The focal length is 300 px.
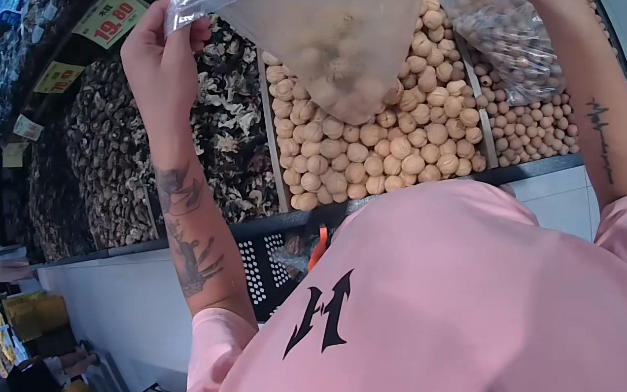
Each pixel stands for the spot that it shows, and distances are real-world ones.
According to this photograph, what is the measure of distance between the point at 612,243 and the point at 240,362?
353mm

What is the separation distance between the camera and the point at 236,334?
27.7 centimetres

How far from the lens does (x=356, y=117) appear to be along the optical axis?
468 mm

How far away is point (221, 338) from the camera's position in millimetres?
269

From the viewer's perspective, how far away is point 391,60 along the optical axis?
1.281 ft

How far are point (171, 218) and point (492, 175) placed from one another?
504mm

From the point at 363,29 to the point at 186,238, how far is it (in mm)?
390

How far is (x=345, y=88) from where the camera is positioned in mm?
490

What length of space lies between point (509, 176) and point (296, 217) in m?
0.421

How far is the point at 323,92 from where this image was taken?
0.431 metres

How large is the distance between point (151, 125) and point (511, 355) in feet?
1.006

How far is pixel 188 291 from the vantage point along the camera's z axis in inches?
12.88

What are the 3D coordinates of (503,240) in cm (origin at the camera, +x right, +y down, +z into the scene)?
(16.5, 4.0, 22.5)

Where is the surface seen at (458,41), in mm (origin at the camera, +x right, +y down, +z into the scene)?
(252, -281, 444)

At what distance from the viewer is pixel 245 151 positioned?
598mm

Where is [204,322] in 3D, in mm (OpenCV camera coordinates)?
(-127, 141, 306)

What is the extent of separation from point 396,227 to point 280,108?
0.346 m

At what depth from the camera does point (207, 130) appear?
1.954 feet
